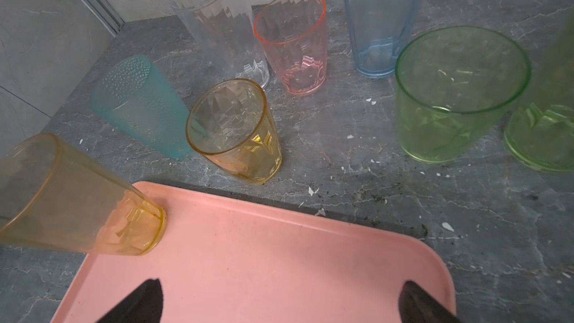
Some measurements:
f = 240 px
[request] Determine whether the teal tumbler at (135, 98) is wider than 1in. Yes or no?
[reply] yes
